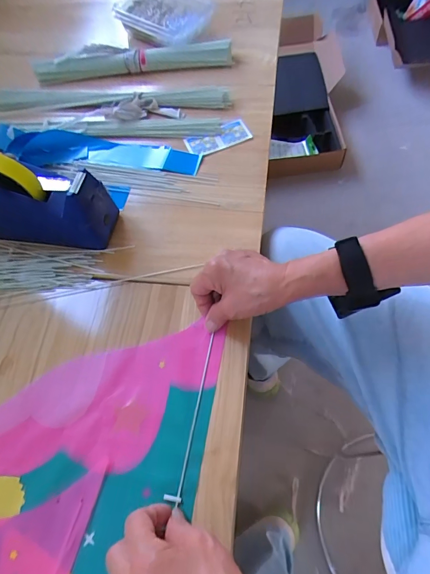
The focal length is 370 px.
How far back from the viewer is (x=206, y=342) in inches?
16.72

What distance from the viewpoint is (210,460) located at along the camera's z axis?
377mm

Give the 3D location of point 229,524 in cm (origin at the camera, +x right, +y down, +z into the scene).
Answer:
(1.3, 22.4, 34.6)

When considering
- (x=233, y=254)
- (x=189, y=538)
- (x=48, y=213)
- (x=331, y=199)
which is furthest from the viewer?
(x=331, y=199)

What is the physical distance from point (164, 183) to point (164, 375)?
287mm

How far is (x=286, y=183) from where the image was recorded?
113.3 cm

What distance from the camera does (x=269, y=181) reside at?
112.6cm

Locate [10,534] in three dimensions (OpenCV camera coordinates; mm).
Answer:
(-199, 241, 358)

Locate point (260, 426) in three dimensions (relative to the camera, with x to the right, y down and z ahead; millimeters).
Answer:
(107, 330, 872)

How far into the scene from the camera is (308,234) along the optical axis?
0.494 m

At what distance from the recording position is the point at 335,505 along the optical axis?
2.572 feet

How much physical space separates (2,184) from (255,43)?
1.634 feet

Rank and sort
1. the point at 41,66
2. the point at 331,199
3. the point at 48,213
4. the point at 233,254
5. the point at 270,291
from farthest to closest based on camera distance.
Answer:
the point at 331,199 → the point at 41,66 → the point at 48,213 → the point at 233,254 → the point at 270,291

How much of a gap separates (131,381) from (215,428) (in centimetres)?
10.6

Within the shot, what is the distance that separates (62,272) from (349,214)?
1.044 m

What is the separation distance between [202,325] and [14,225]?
27.7 cm

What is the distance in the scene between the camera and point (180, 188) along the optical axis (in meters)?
0.537

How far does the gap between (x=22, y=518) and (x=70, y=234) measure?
0.314m

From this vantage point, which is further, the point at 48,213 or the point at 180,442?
the point at 48,213

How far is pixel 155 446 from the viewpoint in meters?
0.386

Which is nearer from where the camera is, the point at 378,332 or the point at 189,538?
the point at 189,538

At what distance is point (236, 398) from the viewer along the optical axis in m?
0.404

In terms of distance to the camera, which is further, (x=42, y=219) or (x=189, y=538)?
(x=42, y=219)
